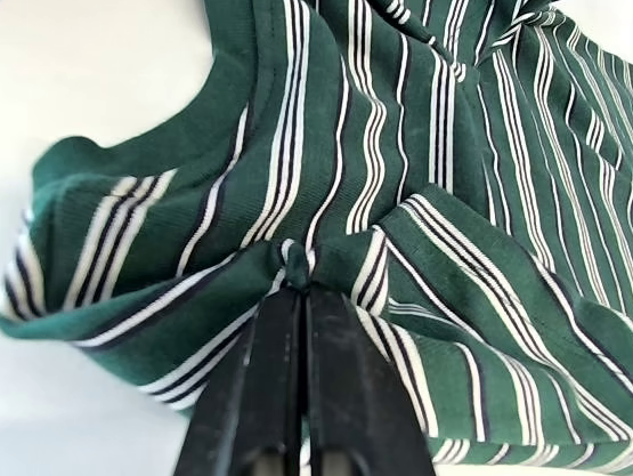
Query: Measure the spot at pixel (x=359, y=329) to the spot at pixel (x=419, y=148), straight line. I need it in mm. Digits only.
Result: 105
Query: Which is the more faraway one, the spot at pixel (x=162, y=313) or the spot at pixel (x=419, y=148)?
Result: spot at pixel (x=419, y=148)
Query: How far from the spot at pixel (x=162, y=313) is the spot at pixel (x=485, y=458)? I need it in mm. Digits only.
Result: 111
Query: hey which is further back, the spot at pixel (x=485, y=458) or the spot at pixel (x=359, y=329)
Result: spot at pixel (x=485, y=458)
